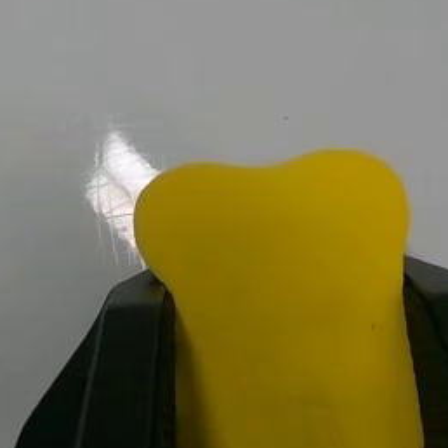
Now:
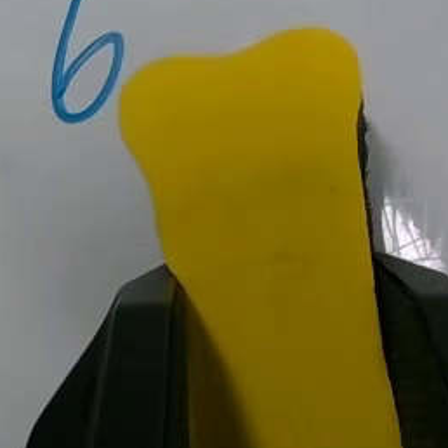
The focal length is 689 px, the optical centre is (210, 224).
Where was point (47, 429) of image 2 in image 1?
on the gripper
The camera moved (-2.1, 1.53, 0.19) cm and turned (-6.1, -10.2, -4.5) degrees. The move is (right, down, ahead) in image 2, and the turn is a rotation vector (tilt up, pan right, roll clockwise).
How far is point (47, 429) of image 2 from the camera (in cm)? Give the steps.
Match in image 1: it moves with the camera, so can't triangulate
Depth ≈ 6.7 cm
